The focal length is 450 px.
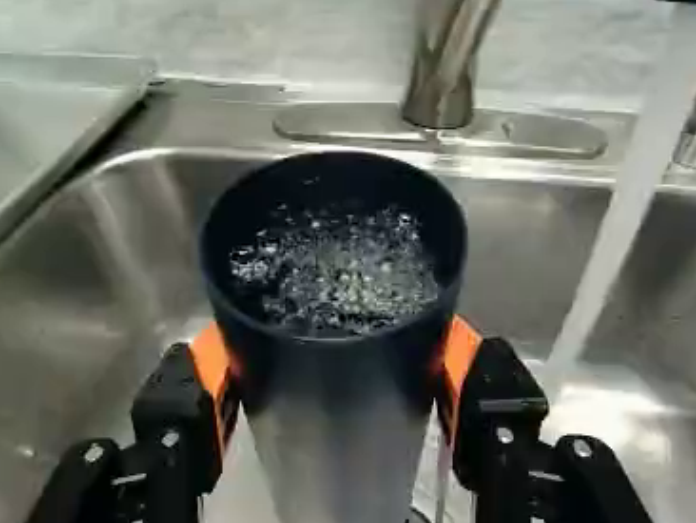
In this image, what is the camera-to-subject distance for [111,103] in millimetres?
355

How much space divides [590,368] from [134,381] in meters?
0.409

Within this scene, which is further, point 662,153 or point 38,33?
point 38,33

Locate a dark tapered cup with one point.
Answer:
(341, 404)

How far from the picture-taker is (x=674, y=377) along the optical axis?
0.388 m

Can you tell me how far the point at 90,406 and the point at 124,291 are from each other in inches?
3.76

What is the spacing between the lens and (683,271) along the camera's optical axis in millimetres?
356

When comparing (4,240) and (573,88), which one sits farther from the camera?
(573,88)

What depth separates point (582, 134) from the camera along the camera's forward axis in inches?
14.09

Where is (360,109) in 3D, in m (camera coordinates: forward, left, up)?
(0.377, -0.010, 0.128)

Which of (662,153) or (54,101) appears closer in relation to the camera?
(662,153)

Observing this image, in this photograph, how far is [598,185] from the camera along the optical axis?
1.087 feet

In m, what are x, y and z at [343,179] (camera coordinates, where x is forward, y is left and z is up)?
(0.142, 0.002, 0.026)

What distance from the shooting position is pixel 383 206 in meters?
0.144

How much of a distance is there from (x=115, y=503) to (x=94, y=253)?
291 millimetres

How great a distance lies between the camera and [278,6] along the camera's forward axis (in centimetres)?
39.0

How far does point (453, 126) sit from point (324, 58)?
153mm

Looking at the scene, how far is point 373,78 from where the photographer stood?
41.9 cm
